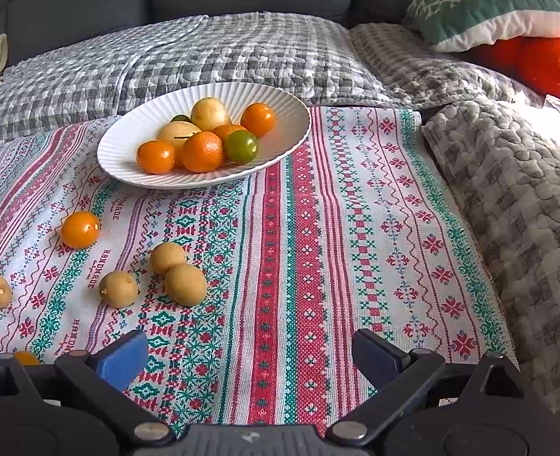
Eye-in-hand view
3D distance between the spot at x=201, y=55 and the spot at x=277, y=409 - 450 millimetres
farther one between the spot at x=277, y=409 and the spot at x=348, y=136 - the spot at x=348, y=136
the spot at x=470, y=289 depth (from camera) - 204 millimetres
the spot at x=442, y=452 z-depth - 45 millimetres
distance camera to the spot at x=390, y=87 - 401 millimetres
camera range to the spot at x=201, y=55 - 428 millimetres
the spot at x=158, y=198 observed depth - 278 millimetres
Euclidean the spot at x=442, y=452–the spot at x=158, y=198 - 277 millimetres
